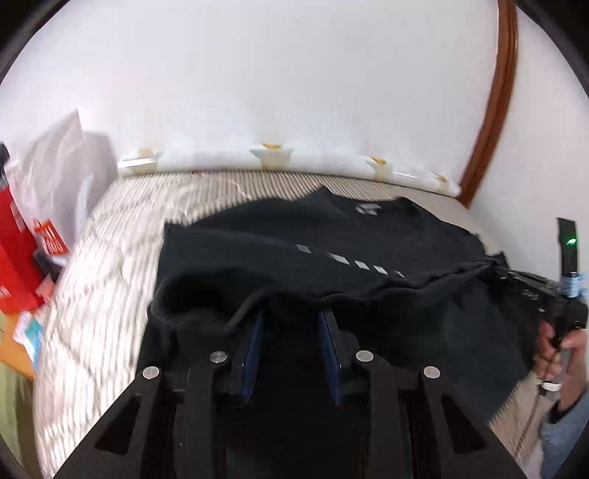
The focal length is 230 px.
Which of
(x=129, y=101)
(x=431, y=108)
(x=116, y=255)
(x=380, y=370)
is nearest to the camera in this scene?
(x=380, y=370)

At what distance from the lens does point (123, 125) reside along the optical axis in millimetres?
295

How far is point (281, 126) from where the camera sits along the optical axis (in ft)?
1.284

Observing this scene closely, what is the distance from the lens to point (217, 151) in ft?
1.184

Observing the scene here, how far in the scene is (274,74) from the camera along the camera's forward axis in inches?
12.41

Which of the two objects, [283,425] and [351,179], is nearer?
[283,425]

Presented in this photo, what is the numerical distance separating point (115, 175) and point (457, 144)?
90.7cm

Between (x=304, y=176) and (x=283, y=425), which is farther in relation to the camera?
(x=304, y=176)

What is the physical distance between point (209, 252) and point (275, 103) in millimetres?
329

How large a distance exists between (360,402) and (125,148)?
0.513 m

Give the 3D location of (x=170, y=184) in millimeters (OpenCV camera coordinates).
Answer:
(-201, -118, 331)

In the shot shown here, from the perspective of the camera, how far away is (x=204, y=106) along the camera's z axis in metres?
0.328

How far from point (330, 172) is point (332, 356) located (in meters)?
0.412

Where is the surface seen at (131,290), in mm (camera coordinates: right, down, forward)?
(-158, 36, 185)

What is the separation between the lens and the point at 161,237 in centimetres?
24.2

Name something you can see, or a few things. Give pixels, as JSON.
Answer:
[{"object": "black sweater", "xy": [313, 254]}, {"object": "red shopping bag", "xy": [18, 258]}, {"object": "white bag", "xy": [63, 173]}]

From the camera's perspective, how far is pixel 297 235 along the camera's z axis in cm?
25.6

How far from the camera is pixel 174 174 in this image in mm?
353
